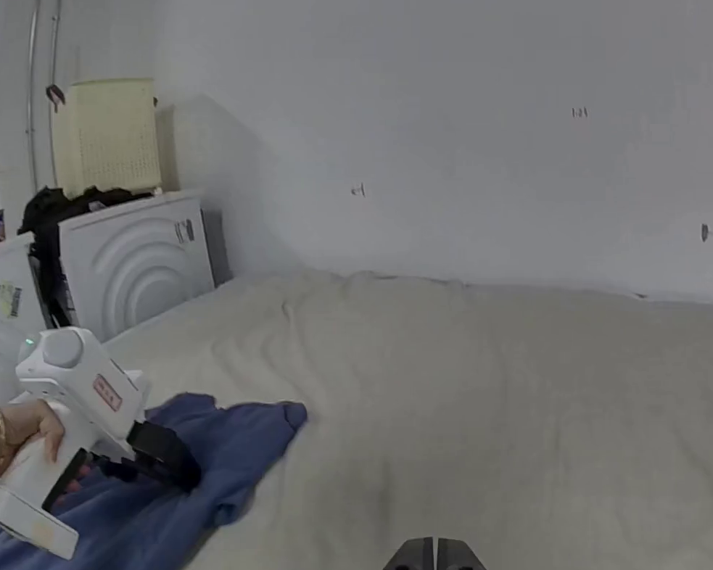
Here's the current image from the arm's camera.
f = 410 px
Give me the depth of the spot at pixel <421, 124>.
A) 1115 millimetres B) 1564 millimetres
A)
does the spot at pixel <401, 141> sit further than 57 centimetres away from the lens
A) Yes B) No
A)
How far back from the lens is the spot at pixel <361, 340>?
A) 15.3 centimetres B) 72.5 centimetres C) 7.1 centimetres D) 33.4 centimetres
B)
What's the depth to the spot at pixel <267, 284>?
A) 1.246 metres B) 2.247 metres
A)
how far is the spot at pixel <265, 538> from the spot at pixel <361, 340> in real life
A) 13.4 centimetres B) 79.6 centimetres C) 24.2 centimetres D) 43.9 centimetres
D)
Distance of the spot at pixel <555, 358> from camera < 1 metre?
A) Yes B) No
A)
